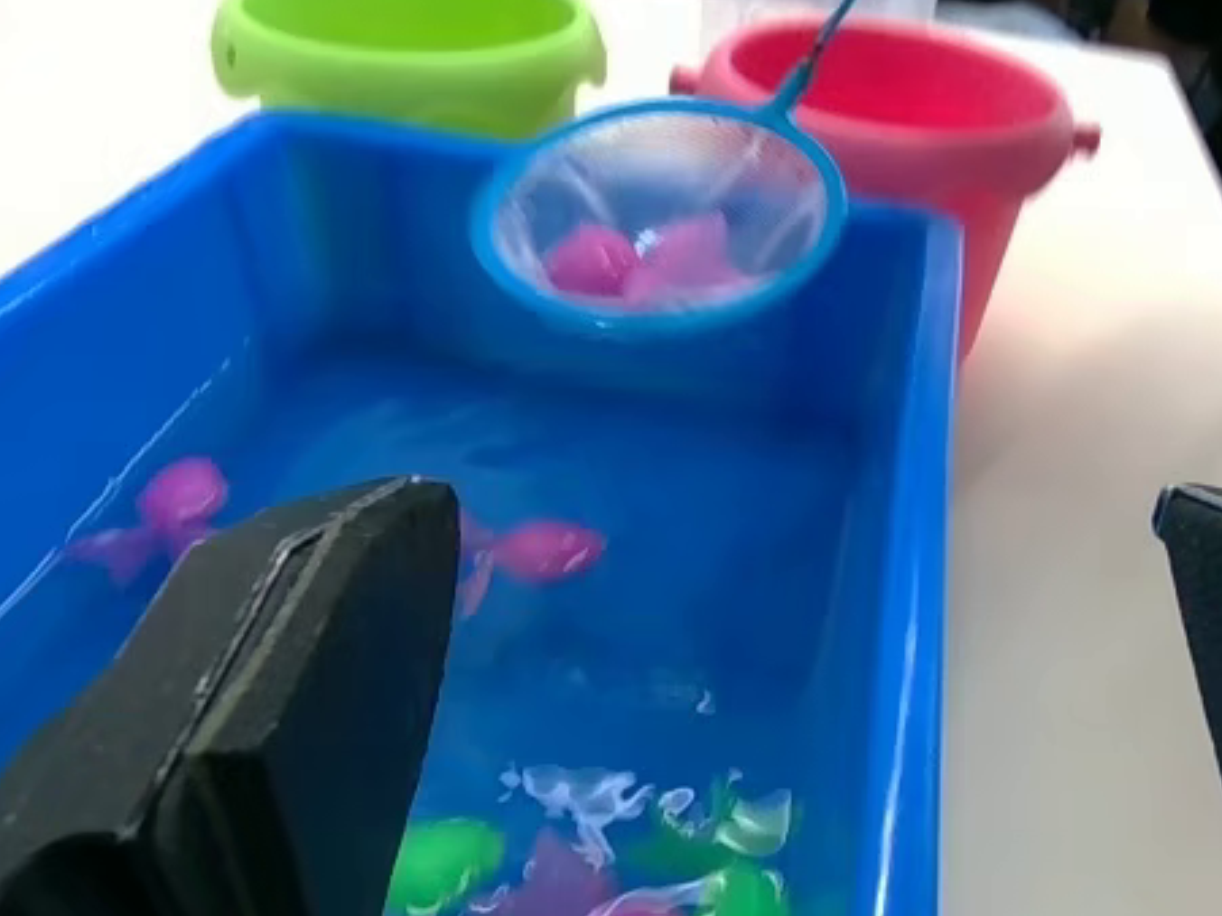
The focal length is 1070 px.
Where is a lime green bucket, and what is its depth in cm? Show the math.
Location: (516, 69)
Opposite edges: (221, 10), (604, 65)
Size in pixels = sqrt((604 - 221)^2 + (65 - 10)^2) = 387 px
True size: about 10.8 cm
Depth = focal length * true size / size in pixels = 1070 * 10.8 / 387 = 29.9 cm
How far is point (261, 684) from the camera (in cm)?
6.0
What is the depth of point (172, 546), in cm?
24.0
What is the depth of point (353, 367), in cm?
30.7
